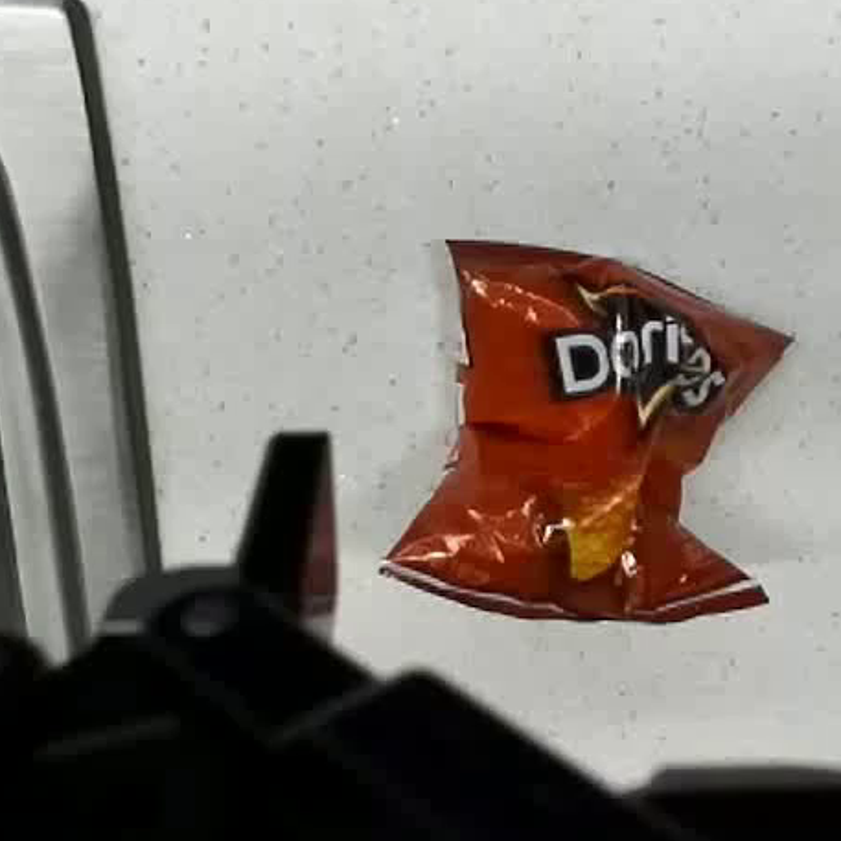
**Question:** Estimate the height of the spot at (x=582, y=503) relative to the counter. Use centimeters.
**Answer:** 7.2

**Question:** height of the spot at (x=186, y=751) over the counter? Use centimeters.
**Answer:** 35.1

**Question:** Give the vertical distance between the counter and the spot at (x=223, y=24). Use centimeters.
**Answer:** 0.0

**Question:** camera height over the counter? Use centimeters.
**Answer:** 44.1

